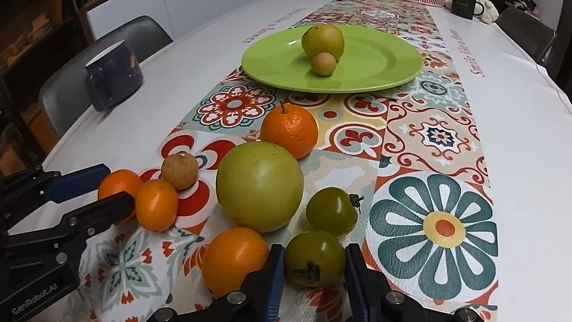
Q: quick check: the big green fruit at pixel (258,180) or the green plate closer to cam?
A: the big green fruit
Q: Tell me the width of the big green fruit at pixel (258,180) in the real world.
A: 4.6cm
